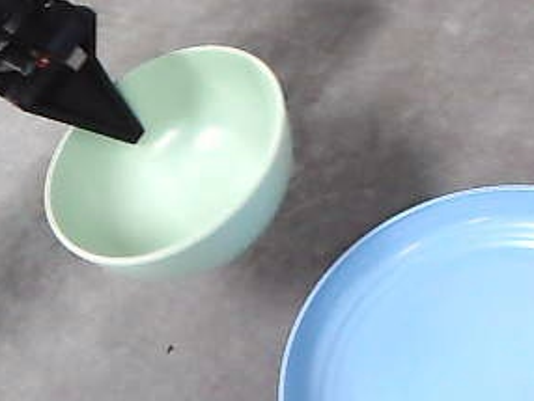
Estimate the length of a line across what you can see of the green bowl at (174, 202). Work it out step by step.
Physical span ≈ 13.0 cm
Edges: (87, 260), (272, 75)
Span in the image = √((272 - 87)² + (260 - 75)²) = 262 px
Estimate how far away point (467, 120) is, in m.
0.483
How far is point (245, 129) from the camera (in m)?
0.452
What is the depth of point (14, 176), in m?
0.631
